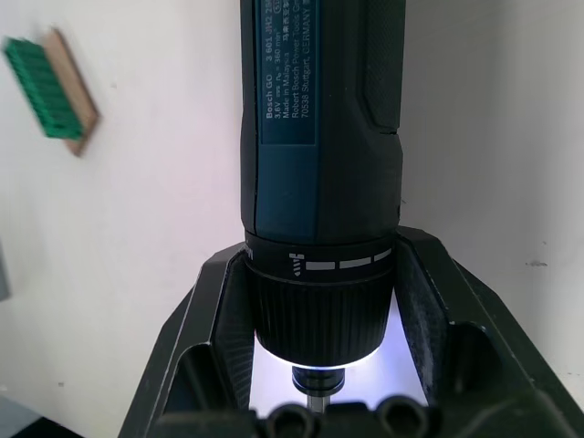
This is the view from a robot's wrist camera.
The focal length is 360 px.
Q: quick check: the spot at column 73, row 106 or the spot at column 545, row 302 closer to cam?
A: The spot at column 545, row 302.
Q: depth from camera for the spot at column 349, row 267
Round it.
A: 8 cm.
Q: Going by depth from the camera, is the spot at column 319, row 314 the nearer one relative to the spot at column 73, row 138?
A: Yes.
